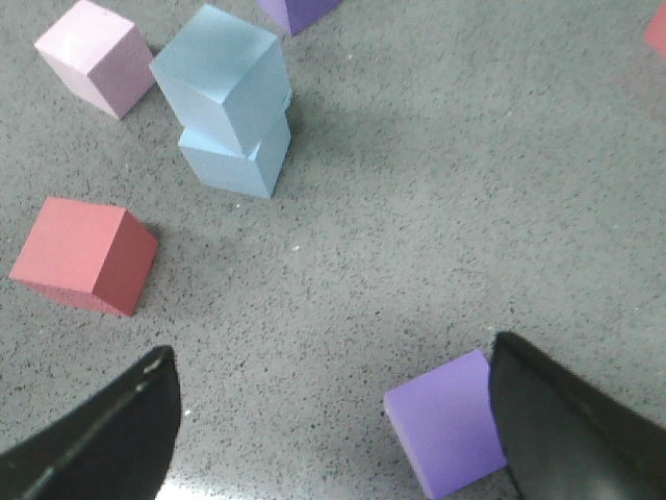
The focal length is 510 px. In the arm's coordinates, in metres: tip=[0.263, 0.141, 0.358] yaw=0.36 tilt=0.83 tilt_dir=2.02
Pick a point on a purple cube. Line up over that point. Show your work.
Purple cube: pixel (440, 416)
Going straight down, the gripper lands at: (381, 456)
Offset right in the image ≈ 0.036 m
Offset up in the image ≈ 0.015 m
Image right, in the arm's axes = (cos(yaw), sin(yaw)) = (cos(0.36), sin(0.36)) = (0.936, 0.352)
Image up, in the arm's axes = (-sin(yaw), cos(yaw)) = (-0.352, 0.936)
Move = offset right * image right + offset up * image up = 0.036 * (0.936, 0.352) + 0.015 * (-0.352, 0.936) = (0.028, 0.027) m
New position = tip + move = (0.263, 0.141) + (0.028, 0.027) = (0.291, 0.168) m
Length of the move = sqrt(0.028^2 + 0.027^2) = 0.039 m
Lined up before moving (within 0.02 m)? 0.039 >= 0.02, so no
